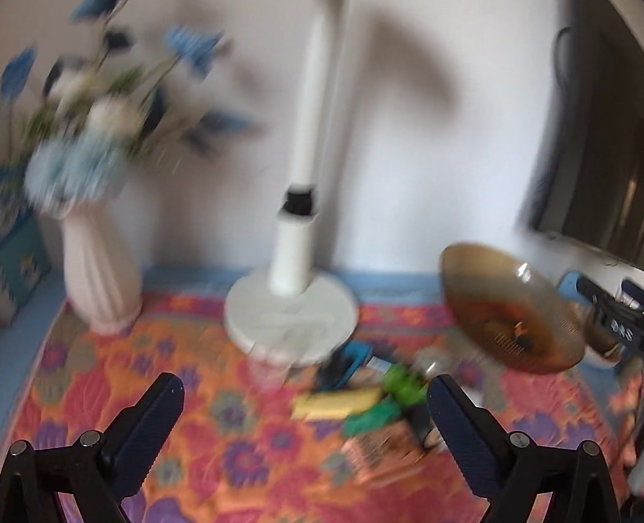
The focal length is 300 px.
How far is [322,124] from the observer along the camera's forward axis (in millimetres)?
268

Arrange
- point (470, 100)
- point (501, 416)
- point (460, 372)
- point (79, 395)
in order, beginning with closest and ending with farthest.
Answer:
point (79, 395)
point (501, 416)
point (460, 372)
point (470, 100)

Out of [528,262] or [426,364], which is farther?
[528,262]

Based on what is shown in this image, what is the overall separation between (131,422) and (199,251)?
368 millimetres

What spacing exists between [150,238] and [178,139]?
0.162 meters

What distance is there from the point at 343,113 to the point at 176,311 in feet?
1.038

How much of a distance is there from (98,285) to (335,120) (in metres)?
0.329

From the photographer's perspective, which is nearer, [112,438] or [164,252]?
[112,438]

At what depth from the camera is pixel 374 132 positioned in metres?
0.361

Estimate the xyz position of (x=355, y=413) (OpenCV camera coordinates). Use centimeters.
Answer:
(3.0, 12.9, 22.9)

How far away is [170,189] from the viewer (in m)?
0.347

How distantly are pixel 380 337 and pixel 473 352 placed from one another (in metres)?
0.135

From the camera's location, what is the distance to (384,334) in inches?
13.73

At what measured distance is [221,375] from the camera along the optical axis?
0.843 feet

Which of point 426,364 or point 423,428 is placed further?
point 426,364

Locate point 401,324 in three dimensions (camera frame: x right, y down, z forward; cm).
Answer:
(10.3, 8.0, 36.6)

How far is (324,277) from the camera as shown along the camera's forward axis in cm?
39.8

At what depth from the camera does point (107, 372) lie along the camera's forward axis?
221 mm

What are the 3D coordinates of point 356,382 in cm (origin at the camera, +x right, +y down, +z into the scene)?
(3.5, 11.8, 27.2)

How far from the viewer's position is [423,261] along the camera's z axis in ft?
1.601

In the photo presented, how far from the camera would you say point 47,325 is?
0.248 metres

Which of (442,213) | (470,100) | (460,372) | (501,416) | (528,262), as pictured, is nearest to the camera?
(501,416)

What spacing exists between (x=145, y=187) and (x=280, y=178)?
18.2 centimetres
